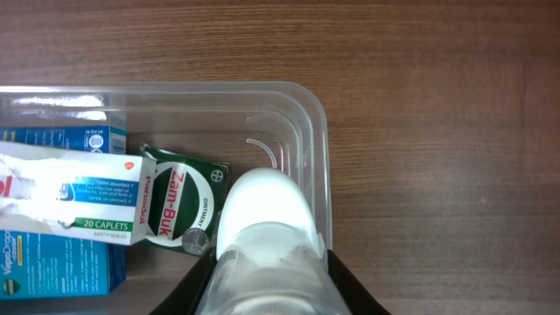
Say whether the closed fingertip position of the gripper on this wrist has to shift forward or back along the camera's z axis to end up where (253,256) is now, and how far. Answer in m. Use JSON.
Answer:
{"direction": "back", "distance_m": 0.018}

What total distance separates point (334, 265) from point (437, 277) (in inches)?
7.80

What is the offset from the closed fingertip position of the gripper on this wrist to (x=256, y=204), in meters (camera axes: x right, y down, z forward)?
(-0.007, -0.019, 0.002)

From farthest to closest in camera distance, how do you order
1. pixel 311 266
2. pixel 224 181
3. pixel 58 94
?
pixel 58 94 > pixel 224 181 > pixel 311 266

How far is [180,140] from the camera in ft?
0.73

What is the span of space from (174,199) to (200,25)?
139mm

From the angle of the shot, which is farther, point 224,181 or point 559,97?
point 559,97

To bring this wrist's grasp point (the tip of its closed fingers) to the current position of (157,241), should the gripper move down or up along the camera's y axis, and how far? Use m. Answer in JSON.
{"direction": "down", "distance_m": 0.021}

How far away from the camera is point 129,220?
15.9 centimetres

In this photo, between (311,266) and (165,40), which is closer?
(311,266)

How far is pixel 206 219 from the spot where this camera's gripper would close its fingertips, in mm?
105

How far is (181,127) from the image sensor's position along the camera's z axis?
0.22 metres

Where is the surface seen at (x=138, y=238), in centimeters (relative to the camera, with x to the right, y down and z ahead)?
(-8.2, 4.9, 16.7)

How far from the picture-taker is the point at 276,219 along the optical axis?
94 millimetres

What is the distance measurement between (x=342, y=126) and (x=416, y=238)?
0.11 m

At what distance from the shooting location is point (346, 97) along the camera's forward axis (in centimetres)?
22.9

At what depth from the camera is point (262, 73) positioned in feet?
0.74

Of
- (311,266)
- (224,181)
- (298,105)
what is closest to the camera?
(311,266)

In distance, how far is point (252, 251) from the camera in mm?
79

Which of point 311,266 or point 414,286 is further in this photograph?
point 414,286

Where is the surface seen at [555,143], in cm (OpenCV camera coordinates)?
(23.1, -1.0, 23.4)

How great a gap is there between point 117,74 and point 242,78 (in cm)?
9.8

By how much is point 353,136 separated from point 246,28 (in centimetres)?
12.3

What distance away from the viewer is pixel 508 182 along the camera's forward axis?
9.08 inches

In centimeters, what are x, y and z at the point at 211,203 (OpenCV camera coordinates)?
(-4.4, 3.1, 19.0)

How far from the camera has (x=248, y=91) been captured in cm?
12.7

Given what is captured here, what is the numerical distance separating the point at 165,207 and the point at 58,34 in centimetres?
16.7
